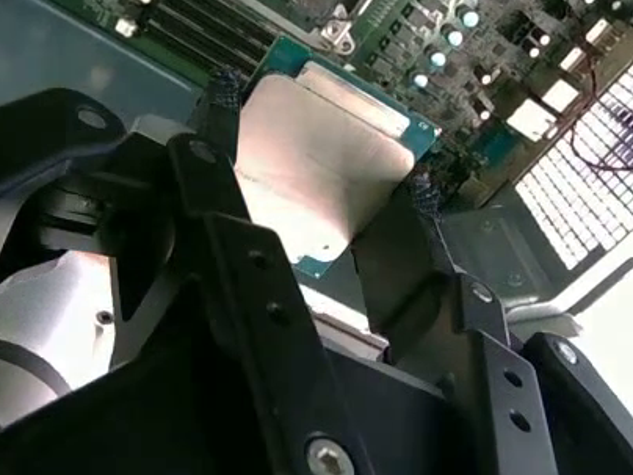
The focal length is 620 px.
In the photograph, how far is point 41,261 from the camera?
97mm

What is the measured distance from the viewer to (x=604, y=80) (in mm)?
329

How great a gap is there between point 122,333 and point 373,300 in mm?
62

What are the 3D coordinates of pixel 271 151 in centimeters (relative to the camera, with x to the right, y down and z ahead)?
(-1.0, -2.0, 14.2)

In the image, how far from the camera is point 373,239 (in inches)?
5.98

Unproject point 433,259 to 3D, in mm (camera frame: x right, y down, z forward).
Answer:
(23, 4, 129)

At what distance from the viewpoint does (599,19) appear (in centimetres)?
33.5

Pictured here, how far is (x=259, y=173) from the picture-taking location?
0.476 ft

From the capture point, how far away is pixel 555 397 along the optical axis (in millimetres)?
108

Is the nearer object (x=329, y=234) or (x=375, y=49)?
(x=329, y=234)

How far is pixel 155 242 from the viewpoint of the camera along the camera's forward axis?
10.1cm

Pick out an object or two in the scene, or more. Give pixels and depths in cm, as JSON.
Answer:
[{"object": "cpu", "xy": [321, 166], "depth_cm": 14.5}]

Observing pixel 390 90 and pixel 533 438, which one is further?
pixel 390 90

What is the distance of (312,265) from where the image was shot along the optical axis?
0.532 feet

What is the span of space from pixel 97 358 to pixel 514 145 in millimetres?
300

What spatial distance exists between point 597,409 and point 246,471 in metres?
0.063

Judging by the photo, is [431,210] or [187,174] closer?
[187,174]

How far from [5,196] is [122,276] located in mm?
28
